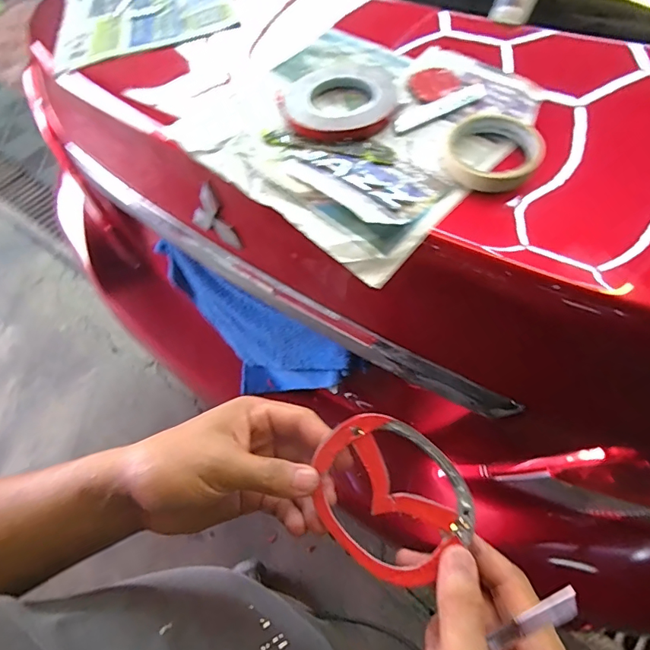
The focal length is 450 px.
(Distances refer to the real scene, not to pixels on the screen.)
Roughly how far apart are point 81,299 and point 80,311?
0.403 feet

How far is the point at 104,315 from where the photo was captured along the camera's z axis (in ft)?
5.87

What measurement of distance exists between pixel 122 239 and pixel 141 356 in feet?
2.57

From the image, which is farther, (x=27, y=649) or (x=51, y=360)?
(x=51, y=360)

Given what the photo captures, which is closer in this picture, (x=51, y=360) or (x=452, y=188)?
(x=452, y=188)

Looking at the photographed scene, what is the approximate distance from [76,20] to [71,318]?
138.7 centimetres

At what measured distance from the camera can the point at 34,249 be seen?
2.29 m

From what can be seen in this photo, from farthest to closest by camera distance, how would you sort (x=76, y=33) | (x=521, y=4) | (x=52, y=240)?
(x=52, y=240)
(x=76, y=33)
(x=521, y=4)

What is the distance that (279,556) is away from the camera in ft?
4.27

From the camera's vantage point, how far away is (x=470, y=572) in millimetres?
249

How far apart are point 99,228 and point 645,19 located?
1.04 meters

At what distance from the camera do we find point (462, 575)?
247 mm

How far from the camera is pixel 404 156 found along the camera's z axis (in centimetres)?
46.8

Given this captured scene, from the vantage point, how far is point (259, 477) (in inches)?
10.94

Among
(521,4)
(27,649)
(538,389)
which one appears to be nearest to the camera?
(27,649)

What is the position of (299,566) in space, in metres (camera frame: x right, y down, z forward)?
(-0.071, 0.677, 1.265)

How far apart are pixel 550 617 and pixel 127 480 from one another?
247 millimetres

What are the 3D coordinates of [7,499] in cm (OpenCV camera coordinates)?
(-22.4, 12.3, 31.8)

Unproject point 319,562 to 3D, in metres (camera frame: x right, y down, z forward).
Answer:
(-0.015, 0.663, 1.261)

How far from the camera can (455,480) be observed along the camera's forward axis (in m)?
0.27

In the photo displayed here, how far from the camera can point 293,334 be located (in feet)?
2.33

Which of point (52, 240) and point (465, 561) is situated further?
point (52, 240)

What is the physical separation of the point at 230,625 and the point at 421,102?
528 mm
